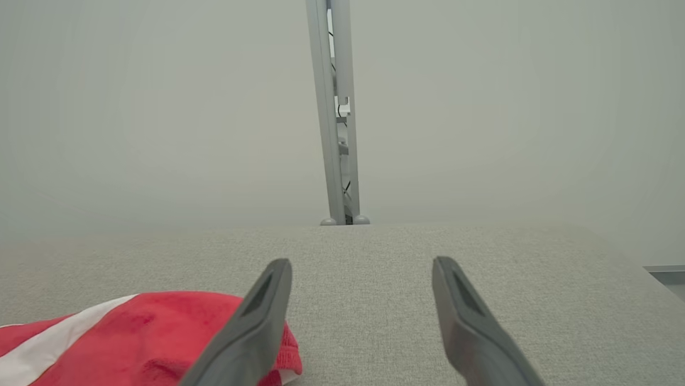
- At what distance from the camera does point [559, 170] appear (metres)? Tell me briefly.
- Judging by eye, point [559, 170] is 0.747 m from the camera.
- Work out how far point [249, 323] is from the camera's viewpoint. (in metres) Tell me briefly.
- Point [249, 323] lies at roughly 0.077 m from the camera.
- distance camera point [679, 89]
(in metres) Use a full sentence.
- The estimated depth of point [679, 89] from the camera is 0.665 m.
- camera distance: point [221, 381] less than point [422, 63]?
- yep
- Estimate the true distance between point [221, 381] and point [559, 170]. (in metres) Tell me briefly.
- Going straight from point [221, 381] to point [559, 170] covers 0.846 m.
